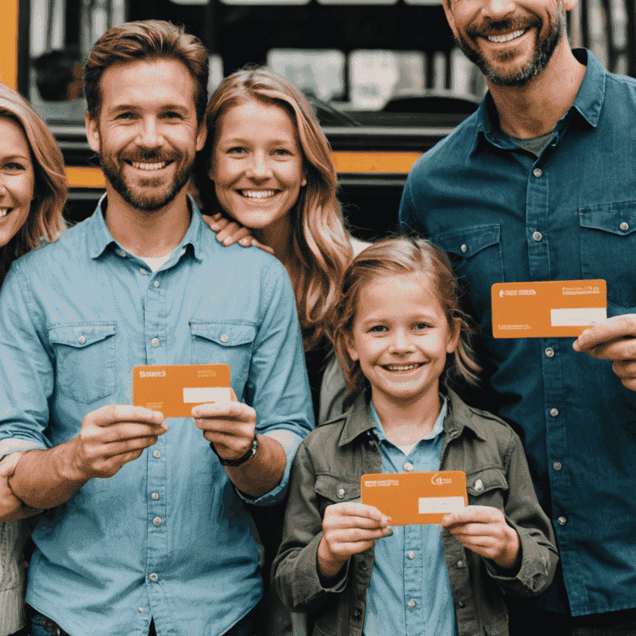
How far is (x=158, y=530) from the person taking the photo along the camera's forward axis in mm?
1909

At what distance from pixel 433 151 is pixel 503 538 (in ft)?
2.61

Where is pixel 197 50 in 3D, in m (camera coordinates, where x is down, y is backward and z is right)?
(-0.48, -2.02, -0.22)

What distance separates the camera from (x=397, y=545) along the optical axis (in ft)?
6.38

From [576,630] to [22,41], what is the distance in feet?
7.12

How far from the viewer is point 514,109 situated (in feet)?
6.77

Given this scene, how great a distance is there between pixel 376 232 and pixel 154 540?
150 cm

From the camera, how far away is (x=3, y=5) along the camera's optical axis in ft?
10.3

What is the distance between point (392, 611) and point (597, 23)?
2.16 meters

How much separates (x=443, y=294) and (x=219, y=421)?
0.49 metres

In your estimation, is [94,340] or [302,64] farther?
[302,64]

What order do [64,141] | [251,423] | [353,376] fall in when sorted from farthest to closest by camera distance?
1. [64,141]
2. [353,376]
3. [251,423]

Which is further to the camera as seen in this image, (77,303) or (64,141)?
(64,141)

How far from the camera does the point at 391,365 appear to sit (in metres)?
1.95

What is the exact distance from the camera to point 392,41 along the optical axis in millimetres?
3266

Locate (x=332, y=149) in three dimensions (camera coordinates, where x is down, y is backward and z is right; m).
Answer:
(-0.48, -3.20, 0.04)

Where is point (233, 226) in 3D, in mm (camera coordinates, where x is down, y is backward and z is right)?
(-179, -2194, -166)

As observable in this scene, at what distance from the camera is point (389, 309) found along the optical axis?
1.95 metres

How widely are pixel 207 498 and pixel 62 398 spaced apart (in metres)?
0.31

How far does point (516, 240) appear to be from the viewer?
2.05 metres

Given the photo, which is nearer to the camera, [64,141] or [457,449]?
[457,449]

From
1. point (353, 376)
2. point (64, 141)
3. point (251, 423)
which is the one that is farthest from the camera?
point (64, 141)

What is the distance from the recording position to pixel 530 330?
1838mm
